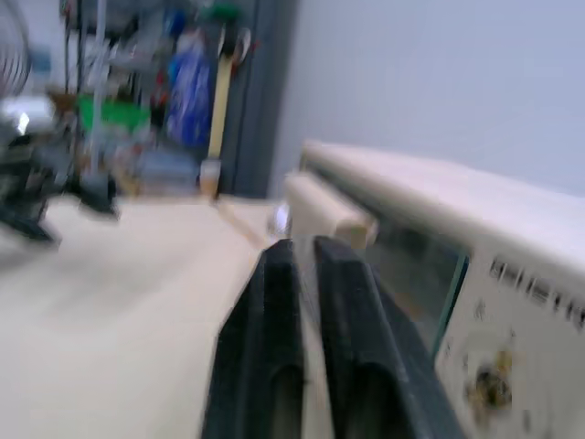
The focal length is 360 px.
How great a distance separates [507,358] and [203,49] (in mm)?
1132

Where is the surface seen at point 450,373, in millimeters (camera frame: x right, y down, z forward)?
(83, 79, 182)

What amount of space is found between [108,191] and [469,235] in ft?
1.12

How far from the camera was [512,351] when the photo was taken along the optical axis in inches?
5.82

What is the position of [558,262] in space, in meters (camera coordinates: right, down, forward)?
(0.101, 0.016, 0.133)

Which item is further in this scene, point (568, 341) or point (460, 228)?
point (460, 228)

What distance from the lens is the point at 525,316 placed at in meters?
0.14

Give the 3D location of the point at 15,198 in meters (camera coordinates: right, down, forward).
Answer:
(-0.249, -0.017, 0.326)

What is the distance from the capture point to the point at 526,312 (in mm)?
141

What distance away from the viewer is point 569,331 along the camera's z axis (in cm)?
12.5

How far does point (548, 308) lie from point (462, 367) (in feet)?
0.19

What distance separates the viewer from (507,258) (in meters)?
0.15

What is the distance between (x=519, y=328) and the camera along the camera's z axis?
14.4 centimetres

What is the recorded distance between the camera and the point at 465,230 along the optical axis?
6.97 inches

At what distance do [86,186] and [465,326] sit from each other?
354 mm

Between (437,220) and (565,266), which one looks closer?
(565,266)

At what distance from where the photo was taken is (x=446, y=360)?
185mm

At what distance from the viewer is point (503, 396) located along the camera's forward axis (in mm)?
153
